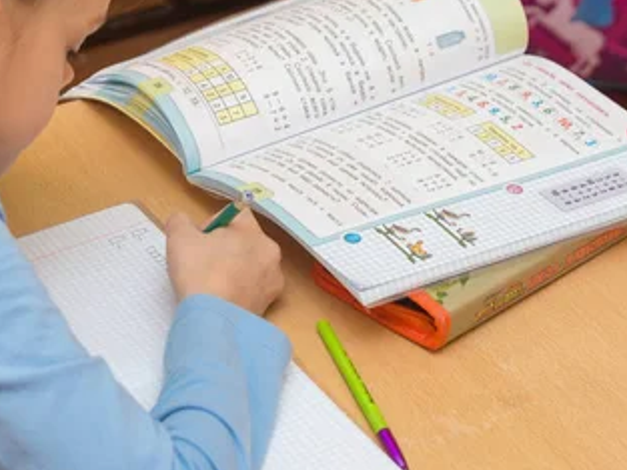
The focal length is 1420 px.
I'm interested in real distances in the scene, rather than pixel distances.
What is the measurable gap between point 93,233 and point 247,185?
0.12 metres

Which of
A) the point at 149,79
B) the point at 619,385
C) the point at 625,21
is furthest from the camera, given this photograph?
the point at 625,21

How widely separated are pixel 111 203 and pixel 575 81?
0.38 meters

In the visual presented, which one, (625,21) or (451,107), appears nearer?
(451,107)

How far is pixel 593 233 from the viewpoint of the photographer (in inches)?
39.6

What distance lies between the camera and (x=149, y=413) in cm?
83

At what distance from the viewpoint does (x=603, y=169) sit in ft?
3.45

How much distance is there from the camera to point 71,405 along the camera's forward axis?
75 centimetres

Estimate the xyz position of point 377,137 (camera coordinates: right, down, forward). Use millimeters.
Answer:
(48, -74, 1072)

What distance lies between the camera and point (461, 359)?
3.05 feet

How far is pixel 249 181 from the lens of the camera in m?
1.02

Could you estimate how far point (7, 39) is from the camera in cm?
82

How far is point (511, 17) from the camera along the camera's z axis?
1.18 m

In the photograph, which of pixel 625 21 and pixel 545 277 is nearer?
pixel 545 277

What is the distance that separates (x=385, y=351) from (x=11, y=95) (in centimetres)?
29

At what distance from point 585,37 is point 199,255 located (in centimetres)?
145

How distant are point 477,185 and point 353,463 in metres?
0.27

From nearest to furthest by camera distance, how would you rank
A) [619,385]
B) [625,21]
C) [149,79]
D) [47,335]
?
[47,335]
[619,385]
[149,79]
[625,21]

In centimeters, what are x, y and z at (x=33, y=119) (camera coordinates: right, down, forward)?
(-18, -7, 88)

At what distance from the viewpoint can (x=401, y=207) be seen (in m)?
1.00

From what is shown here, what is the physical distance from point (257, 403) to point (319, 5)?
43cm

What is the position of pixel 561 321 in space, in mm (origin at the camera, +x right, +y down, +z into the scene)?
(165, 57, 964)
